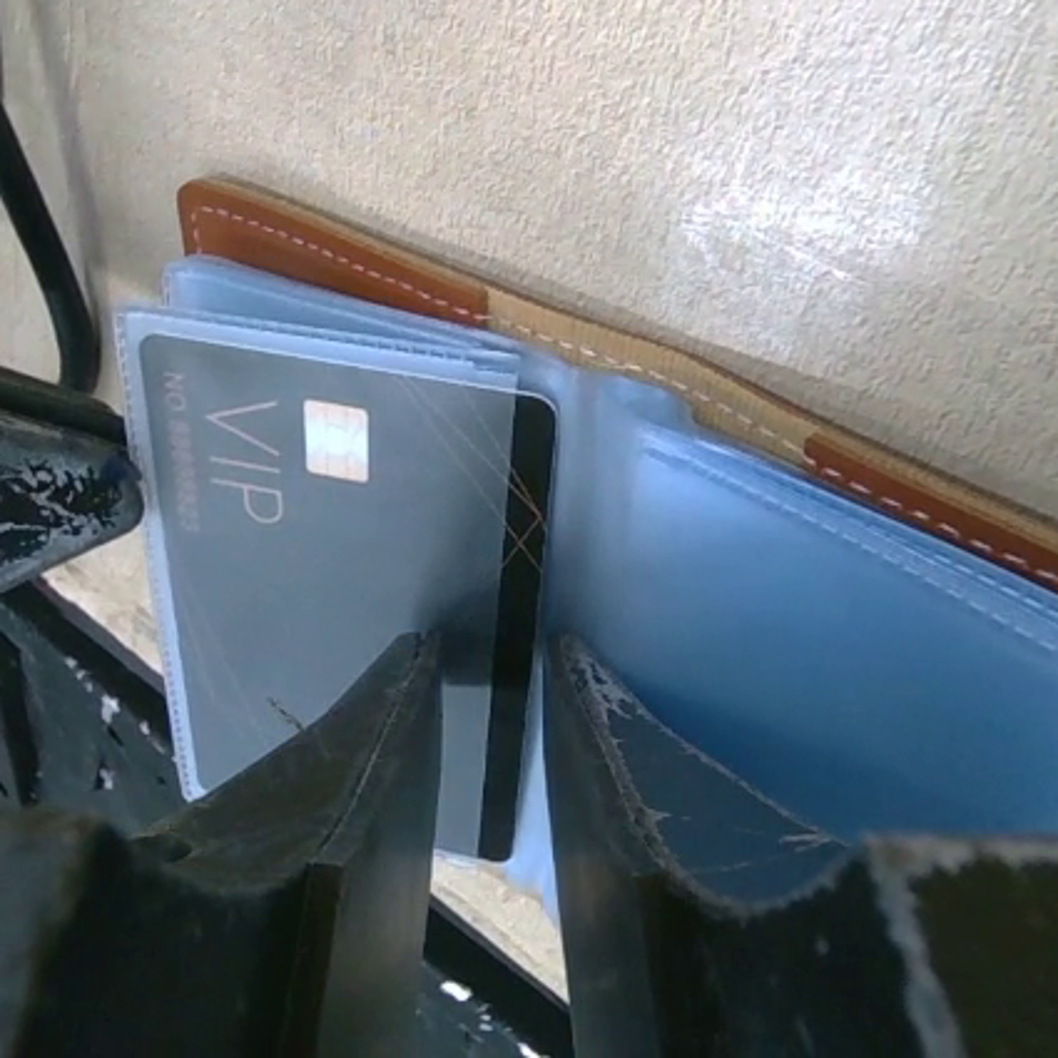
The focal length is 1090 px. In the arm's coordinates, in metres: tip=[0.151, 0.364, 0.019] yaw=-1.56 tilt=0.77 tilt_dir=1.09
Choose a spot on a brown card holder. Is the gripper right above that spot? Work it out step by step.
Brown card holder: at (1021, 548)
Spot straight below the gripper: (491, 665)
Gap right in the image ≈ 0.060 m
Gap up in the image ≈ 0.039 m
Image right, in the arm's axes = (cos(yaw), sin(yaw)) = (cos(-1.56), sin(-1.56)) = (0.011, -1.000)
Image up, in the arm's axes = (-sin(yaw), cos(yaw)) = (1.000, 0.011)
Move = gap right × image right + gap up × image up = 0.060 × (0.011, -1.000) + 0.039 × (1.000, 0.011) = (0.040, -0.060) m
Target = tip + move = (0.151, 0.364) + (0.040, -0.060) = (0.191, 0.304) m
Length of the move = √(0.040² + (-0.060)²) = 0.072 m
Lined up (within 0.02 m)? 0.072 ≥ 0.02, so no
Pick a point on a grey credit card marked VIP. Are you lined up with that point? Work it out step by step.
Grey credit card marked VIP: at (299, 536)
Spot straight below the gripper: (491, 665)
Gap right in the image ≈ -0.024 m
Gap up in the image ≈ 0.017 m
Image right, in the arm's axes = (cos(yaw), sin(yaw)) = (cos(-1.56), sin(-1.56)) = (0.011, -1.000)
Image up, in the arm's axes = (-sin(yaw), cos(yaw)) = (1.000, 0.011)
Move = gap right × image right + gap up × image up = -0.024 × (0.011, -1.000) + 0.017 × (1.000, 0.011) = (0.017, 0.024) m
Target = tip + move = (0.151, 0.364) + (0.017, 0.024) = (0.168, 0.388) m
Length of the move = √(0.017² + 0.024²) = 0.029 m
Lined up (within 0.02 m)? 0.029 ≥ 0.02, so no
